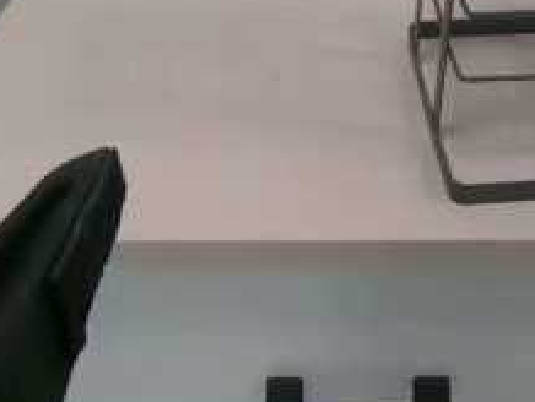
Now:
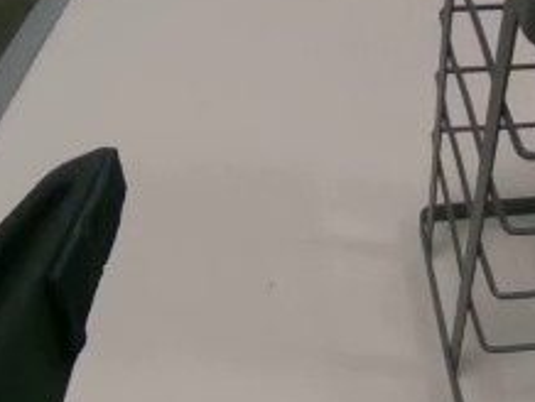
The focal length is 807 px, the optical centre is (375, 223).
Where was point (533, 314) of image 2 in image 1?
[505, 100]
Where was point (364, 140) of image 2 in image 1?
out of view
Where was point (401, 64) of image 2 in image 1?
out of view
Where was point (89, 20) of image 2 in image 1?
out of view
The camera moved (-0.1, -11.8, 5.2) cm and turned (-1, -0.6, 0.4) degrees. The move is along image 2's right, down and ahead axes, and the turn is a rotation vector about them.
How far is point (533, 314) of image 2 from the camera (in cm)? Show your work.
Same point in image 1: (505, 100)
Lens distortion: small
Without the rotation = (505, 100) rotated by (1, 0.6, -0.4) degrees = (513, 84)
Parallax in y = 84 − 314 = -230 px
Pixels from centre = 84 − 223 = -139 px
Depth = (focal length × move down − pixels from centre × move ahead) / parallax = (807 × (-11.8) − (-139) × 5.2) / (-230) = (-9522.6 − (-722.8)) / (-230) = -8799.8 / (-230) = 38.3 cm
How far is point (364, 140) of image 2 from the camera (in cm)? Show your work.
Same point in image 1: out of view, so can't triangulate
Estimated depth ≈ 48.1 cm
